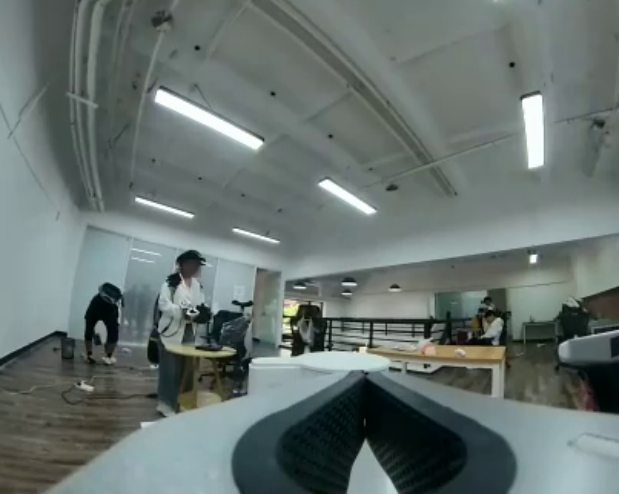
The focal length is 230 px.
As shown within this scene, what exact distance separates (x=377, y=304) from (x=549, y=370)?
3.865m

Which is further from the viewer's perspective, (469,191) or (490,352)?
(469,191)

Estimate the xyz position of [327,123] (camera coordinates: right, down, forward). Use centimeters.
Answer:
(19.2, -160.3, 282.6)

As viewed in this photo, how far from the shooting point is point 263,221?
597.0 cm

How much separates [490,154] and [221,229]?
5.638m

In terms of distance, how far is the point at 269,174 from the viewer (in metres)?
4.132

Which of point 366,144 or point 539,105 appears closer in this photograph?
point 539,105

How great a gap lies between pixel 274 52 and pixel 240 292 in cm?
497.2

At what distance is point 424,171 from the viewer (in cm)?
311.9

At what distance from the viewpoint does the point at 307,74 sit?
7.062ft

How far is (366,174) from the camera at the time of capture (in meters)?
3.717

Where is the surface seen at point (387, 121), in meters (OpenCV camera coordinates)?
(0.843, -1.456, 2.381)

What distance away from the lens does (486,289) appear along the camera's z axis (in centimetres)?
420.0

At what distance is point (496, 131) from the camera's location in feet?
6.843

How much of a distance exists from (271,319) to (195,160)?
13.508ft

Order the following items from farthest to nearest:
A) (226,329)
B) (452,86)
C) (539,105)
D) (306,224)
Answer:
(306,224) → (226,329) → (452,86) → (539,105)

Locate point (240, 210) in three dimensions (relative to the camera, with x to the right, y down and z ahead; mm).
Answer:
(-1586, -824, 5336)

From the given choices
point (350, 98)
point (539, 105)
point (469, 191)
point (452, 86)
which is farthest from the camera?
point (469, 191)

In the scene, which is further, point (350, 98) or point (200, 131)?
point (200, 131)

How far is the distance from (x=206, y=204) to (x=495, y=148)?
579.4 cm

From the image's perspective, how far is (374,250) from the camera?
4.542m

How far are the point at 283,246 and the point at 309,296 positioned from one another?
61.51 inches

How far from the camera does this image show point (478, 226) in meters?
3.100
